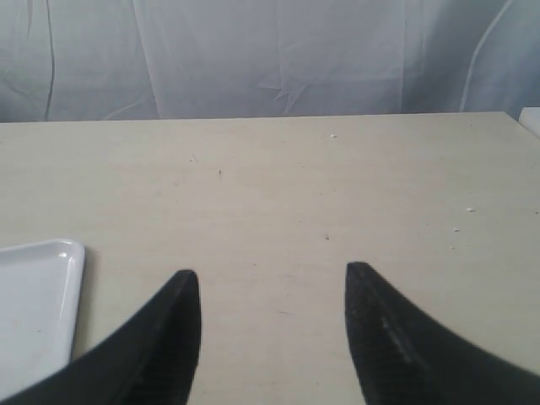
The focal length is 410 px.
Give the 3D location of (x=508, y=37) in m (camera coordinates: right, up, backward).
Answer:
(0.400, 0.247, -0.701)

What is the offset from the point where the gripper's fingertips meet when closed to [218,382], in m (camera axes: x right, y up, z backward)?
(-0.037, -0.103, -0.169)

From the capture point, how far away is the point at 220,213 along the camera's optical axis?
17.83 inches

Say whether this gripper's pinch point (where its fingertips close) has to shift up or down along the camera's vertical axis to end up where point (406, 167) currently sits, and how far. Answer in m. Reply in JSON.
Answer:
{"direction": "up", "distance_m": 0.056}

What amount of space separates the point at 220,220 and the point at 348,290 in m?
0.338

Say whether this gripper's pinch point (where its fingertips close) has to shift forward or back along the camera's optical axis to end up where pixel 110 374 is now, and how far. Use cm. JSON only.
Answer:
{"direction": "back", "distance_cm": 5.1}

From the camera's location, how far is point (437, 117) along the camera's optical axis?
643mm

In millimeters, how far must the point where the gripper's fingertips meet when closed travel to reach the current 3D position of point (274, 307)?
232

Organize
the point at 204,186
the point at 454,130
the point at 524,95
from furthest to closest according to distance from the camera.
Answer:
the point at 524,95 > the point at 454,130 > the point at 204,186

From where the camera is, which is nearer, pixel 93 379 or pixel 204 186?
pixel 93 379

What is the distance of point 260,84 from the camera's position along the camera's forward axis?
2.504 feet

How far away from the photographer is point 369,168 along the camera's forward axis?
52.3cm

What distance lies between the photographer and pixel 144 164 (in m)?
0.552

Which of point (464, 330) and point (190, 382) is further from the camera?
point (464, 330)

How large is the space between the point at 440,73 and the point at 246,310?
59.2 cm

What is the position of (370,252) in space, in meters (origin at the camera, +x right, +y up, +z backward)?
(0.096, -0.064, -0.392)

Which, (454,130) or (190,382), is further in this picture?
(454,130)

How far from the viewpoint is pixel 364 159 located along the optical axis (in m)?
0.541

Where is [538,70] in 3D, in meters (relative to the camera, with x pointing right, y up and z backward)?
(0.468, 0.199, -0.728)

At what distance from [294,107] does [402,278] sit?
0.480 metres

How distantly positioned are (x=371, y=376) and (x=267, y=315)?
24.7 centimetres

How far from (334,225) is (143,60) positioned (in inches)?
20.20

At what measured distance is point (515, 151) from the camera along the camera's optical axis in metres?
0.543

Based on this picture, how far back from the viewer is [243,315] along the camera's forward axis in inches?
13.22

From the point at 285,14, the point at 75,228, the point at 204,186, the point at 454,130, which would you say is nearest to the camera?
the point at 75,228

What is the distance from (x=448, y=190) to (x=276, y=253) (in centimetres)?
22.0

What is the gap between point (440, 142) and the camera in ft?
1.880
